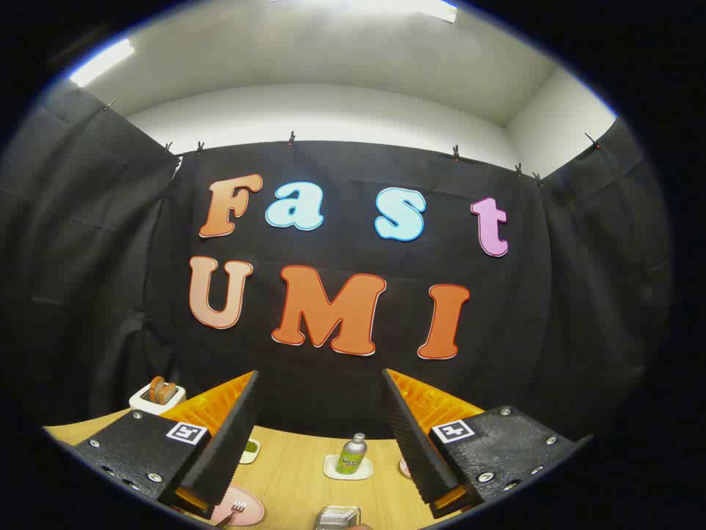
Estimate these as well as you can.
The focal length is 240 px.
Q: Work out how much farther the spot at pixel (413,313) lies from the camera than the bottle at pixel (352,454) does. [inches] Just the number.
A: 15.6
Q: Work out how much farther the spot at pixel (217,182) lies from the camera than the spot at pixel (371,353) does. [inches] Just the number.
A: 7.3
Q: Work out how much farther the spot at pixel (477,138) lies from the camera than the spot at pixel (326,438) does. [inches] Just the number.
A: 21.4
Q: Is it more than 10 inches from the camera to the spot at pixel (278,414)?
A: yes
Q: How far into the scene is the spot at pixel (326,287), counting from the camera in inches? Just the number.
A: 31.5
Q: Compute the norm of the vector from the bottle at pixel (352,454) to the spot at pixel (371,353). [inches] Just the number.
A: 15.7
